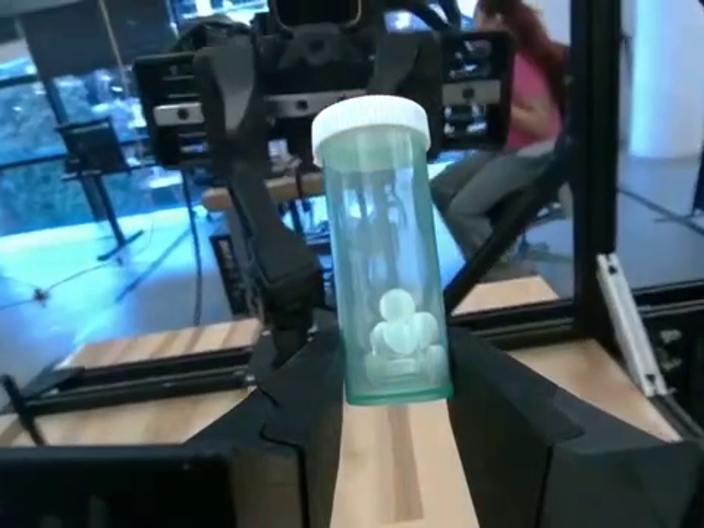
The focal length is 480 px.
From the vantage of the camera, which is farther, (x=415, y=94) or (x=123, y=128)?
(x=123, y=128)

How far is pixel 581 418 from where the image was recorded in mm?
64

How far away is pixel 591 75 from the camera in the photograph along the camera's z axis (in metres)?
0.46

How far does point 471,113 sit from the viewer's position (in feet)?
0.78

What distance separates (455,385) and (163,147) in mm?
205

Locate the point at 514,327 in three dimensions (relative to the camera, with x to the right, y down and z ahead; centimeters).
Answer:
(20.1, 7.9, 58.9)

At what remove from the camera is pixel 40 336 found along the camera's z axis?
2701 mm

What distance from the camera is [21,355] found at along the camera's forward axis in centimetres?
251.6

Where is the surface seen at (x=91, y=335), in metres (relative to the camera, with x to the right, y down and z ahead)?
(-1.442, 0.394, 2.600)

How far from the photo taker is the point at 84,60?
3675 millimetres

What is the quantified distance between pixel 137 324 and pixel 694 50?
3839 mm

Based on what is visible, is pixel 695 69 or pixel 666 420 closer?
pixel 666 420

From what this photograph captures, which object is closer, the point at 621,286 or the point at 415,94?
the point at 415,94

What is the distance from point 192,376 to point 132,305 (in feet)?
8.42

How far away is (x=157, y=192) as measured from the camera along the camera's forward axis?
160.14 inches

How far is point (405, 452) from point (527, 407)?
0.42 meters

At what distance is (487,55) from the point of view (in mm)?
227

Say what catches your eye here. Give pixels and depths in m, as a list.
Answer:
- medicine bottle (386, 264): 0.102 m
